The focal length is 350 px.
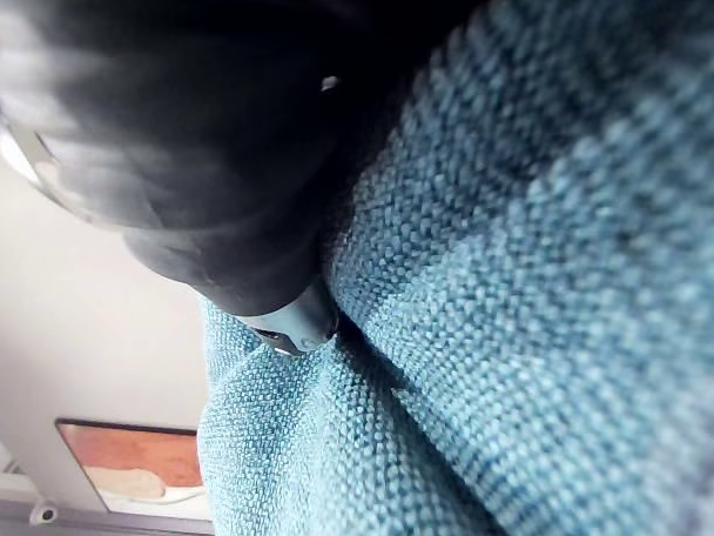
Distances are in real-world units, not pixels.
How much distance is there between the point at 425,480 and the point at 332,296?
0.040 metres

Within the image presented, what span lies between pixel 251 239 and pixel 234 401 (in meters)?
0.062

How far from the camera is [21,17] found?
0.126 feet

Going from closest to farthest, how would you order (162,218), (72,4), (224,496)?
(72,4) < (162,218) < (224,496)

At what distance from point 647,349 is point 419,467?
1.52 inches

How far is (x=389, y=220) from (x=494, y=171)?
0.059 feet

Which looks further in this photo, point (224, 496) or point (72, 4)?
point (224, 496)

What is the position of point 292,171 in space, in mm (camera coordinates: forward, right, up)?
(63, -11, 17)

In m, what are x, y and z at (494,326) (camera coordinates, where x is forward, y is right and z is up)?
(0.054, 0.021, -0.009)

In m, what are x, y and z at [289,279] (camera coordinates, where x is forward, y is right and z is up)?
(0.074, -0.014, -0.002)

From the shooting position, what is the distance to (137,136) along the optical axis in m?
0.049

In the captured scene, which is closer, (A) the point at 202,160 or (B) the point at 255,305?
(A) the point at 202,160

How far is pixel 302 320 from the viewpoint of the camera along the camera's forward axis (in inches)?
3.26

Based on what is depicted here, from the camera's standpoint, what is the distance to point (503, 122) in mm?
50

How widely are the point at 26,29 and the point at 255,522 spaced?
0.364ft

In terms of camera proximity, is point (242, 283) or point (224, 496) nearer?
point (242, 283)

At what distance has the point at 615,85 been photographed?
0.144ft

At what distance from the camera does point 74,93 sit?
4.4cm

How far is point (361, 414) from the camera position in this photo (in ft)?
0.228

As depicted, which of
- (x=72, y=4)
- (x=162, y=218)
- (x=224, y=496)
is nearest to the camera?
(x=72, y=4)

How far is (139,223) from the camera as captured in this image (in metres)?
0.060

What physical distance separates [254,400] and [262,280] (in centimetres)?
4.7

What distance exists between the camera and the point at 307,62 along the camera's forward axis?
57 mm
